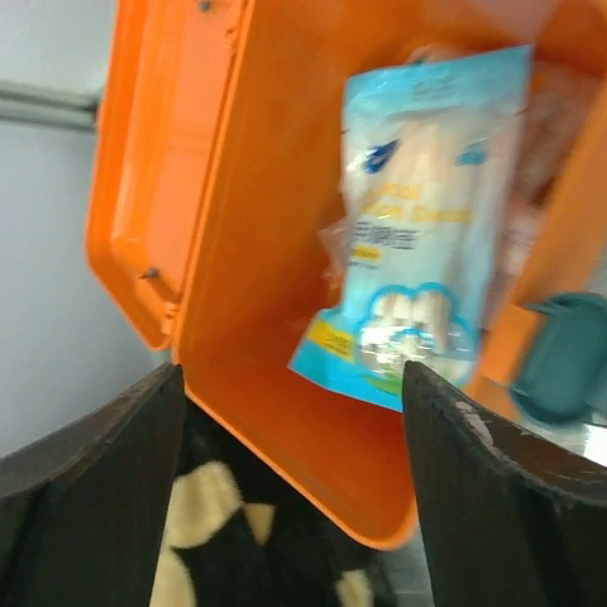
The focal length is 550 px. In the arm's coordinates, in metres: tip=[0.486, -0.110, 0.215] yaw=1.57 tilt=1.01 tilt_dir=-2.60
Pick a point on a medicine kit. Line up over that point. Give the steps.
Medicine kit: at (259, 190)
Spot straight below the gripper: (482, 327)
Error right in the image ≈ -0.105 m
Error up in the image ≈ 0.069 m
Image right, in the arm's axes = (cos(yaw), sin(yaw)) = (cos(1.57), sin(1.57)) = (0.001, 1.000)
Image up, in the arm's axes = (-sin(yaw), cos(yaw)) = (-1.000, 0.001)
Move = error right × image right + error up × image up = -0.105 × (0.001, 1.000) + 0.069 × (-1.000, 0.001) = (-0.069, -0.105) m
Target = tip + move = (0.486, -0.110) + (-0.069, -0.105) = (0.417, -0.215) m
Distance to move = √((-0.069)² + (-0.105)²) = 0.126 m
Lined up before moving (within 0.02 m)? 0.126 ≥ 0.02, so no
